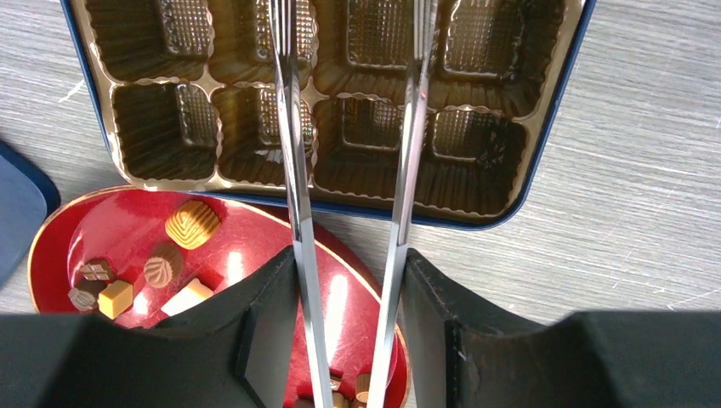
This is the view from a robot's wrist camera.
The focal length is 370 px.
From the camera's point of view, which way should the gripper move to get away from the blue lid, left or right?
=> right
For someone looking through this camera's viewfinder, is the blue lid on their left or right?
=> left
